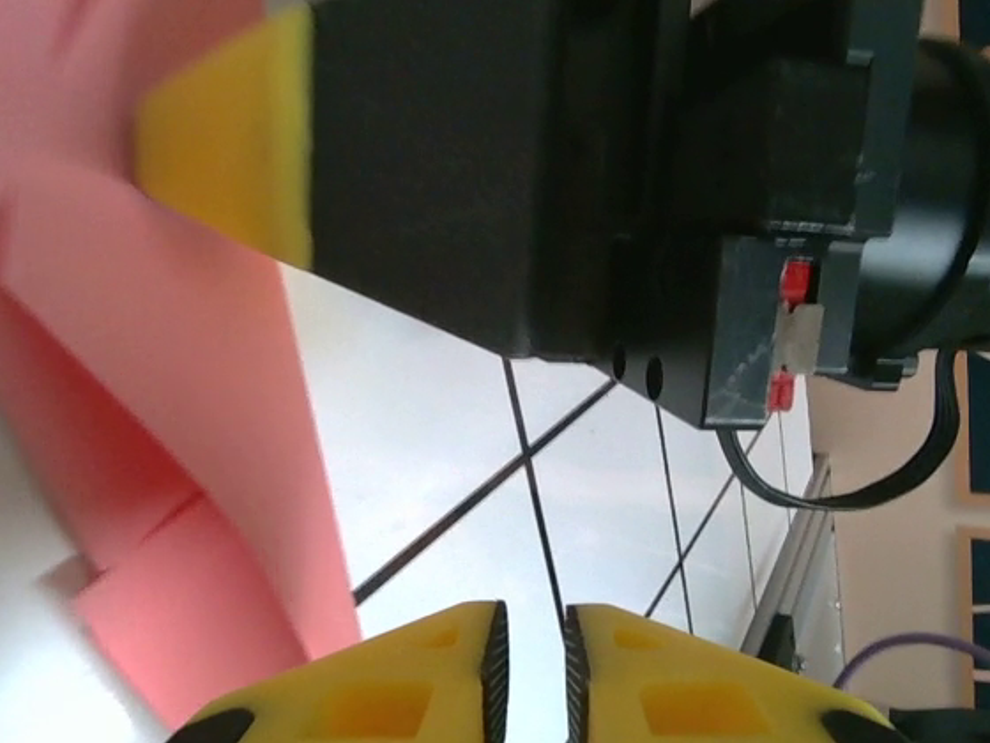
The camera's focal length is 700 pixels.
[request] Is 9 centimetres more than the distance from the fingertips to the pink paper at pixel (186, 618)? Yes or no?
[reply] Yes
